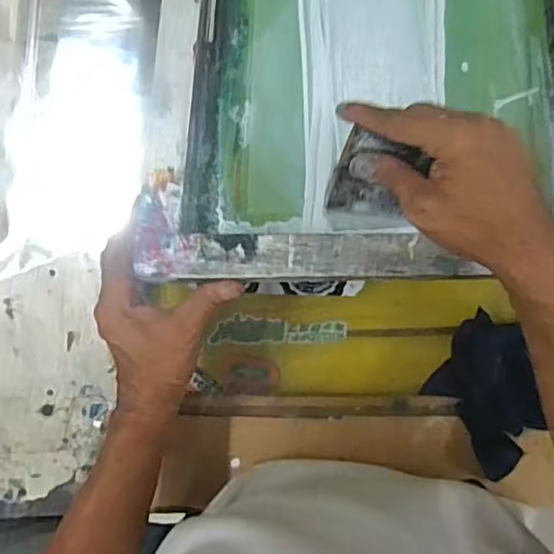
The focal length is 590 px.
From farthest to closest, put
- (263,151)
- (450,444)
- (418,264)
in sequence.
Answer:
1. (450,444)
2. (263,151)
3. (418,264)

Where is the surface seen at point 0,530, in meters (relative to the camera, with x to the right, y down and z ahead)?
(-0.228, 0.207, 0.540)

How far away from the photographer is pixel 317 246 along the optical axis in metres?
0.419

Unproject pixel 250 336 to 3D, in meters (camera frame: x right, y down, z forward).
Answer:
(-0.024, 0.055, 0.580)

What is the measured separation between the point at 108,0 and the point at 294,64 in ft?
0.640

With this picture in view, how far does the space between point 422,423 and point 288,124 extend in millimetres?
287

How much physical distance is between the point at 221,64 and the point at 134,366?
0.245m

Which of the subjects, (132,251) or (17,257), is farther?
(17,257)

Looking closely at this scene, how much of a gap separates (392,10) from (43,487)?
1.646ft

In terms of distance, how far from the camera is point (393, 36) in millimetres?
474

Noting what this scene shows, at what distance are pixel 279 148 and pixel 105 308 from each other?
17.7 cm

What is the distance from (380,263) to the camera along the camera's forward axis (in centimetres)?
41.5

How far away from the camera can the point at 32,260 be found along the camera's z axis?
1.768 feet

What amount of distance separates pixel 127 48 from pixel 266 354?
12.38 inches

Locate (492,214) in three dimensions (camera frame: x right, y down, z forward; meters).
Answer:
(0.127, -0.037, 0.337)

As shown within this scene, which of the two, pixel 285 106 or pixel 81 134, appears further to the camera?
pixel 81 134

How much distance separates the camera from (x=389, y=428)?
0.532m

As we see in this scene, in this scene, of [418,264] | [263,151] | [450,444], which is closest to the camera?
[418,264]

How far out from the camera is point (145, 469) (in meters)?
0.434

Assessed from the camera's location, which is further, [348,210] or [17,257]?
[17,257]

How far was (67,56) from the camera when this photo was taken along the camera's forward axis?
535mm

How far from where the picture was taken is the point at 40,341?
539 millimetres

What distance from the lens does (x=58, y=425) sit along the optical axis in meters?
0.539
